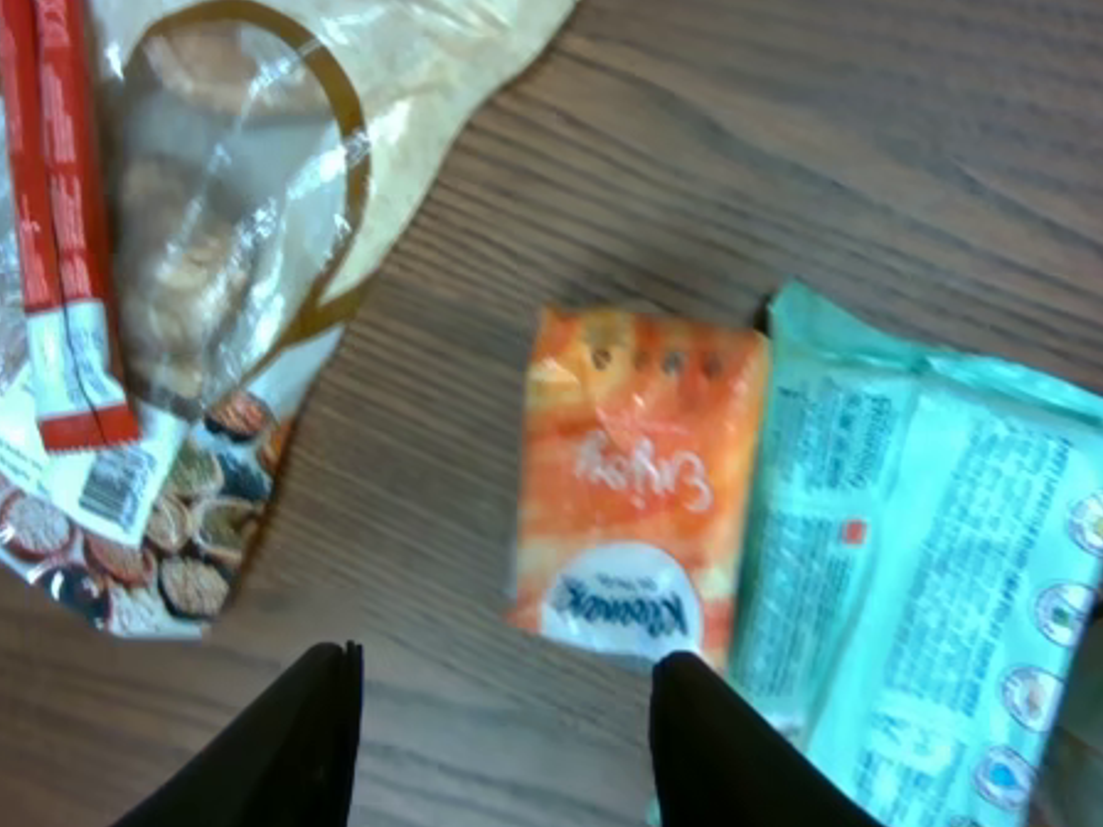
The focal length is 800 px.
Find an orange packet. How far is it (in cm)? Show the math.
Pixel: (646, 380)
Endpoints: (608, 652), (656, 318)
Apparent span = sqrt((656 - 608)**2 + (652 - 318)**2) = 337 px
Physical span ~ 7.5 cm
Distance = focal length * physical span / apparent span = 800 * 7.5 / 337 = 17.8 cm
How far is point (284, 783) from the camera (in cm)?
6.8
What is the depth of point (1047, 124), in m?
0.176
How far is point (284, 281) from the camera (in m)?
0.198
